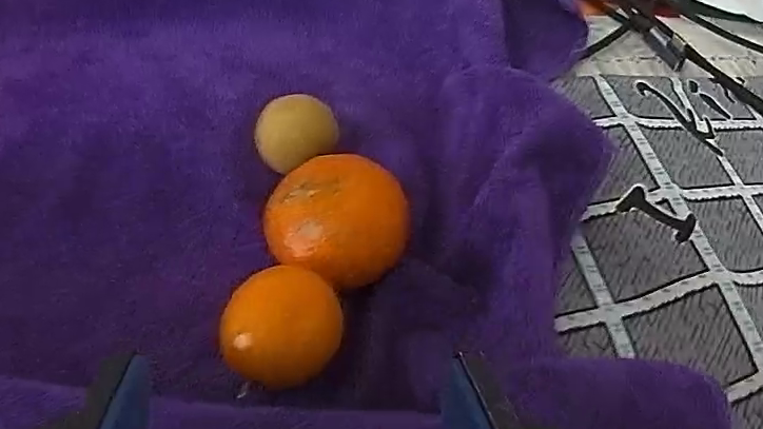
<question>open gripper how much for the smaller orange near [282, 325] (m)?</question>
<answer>0.030 meters</answer>
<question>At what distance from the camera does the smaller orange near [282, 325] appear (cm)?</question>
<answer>16.2 centimeters</answer>
